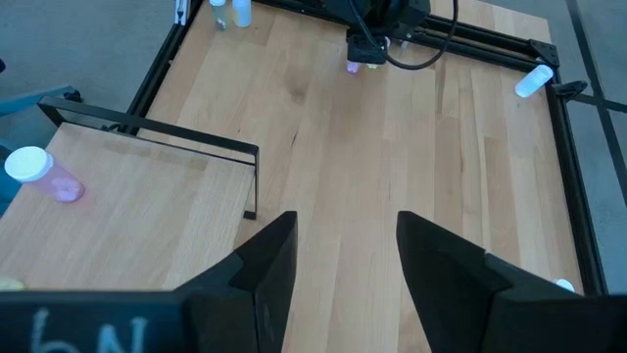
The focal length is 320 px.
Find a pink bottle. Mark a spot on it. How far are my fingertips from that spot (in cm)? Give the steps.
Where the fingertips would meet: at (342, 226), depth ≈ 10.9 cm
Pink bottle: at (31, 166), depth ≈ 22.9 cm
Forward = object depth − fingertip depth = 22.9 − 10.9 = 12.0 cm
Right of the fingertips ≈ -21.8 cm
Down from the fingertips ≈ -2.3 cm
Total distance = √(forward² + right² + down²) = √(12.0² + (-21.8)² + (-2.3)²) = 25.0 cm
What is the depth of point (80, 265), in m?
0.26
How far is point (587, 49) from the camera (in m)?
2.16
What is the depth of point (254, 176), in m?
0.32
